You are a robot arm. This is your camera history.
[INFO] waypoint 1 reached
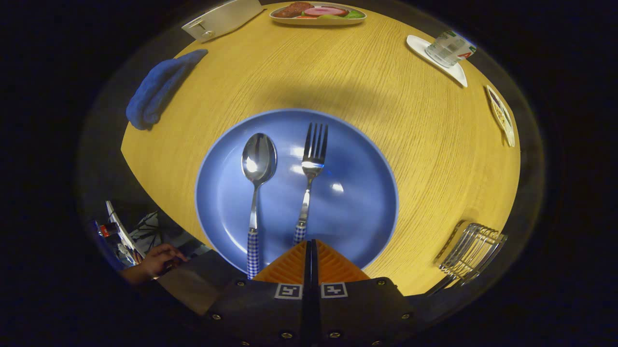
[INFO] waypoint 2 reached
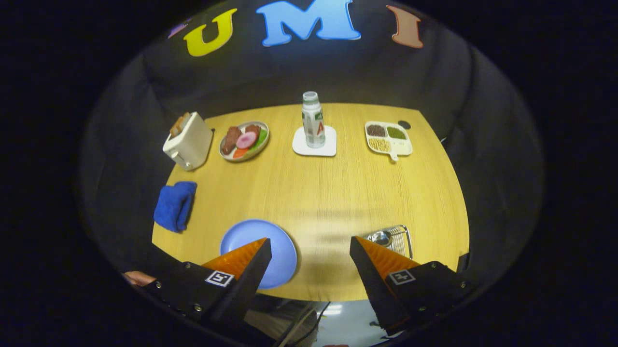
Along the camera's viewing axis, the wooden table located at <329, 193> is forty-two centimetres out.
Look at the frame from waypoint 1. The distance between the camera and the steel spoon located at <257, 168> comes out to fifteen centimetres.
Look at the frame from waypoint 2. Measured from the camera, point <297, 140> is fifty-three centimetres away.
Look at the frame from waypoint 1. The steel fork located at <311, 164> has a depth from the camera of fifteen centimetres.
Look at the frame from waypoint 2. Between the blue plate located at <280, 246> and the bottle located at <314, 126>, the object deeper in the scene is the bottle.
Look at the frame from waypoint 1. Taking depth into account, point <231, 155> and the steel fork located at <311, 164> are nine centimetres apart.
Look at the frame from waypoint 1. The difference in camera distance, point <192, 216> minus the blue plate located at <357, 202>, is three centimetres.
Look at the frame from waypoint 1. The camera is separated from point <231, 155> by fifteen centimetres.
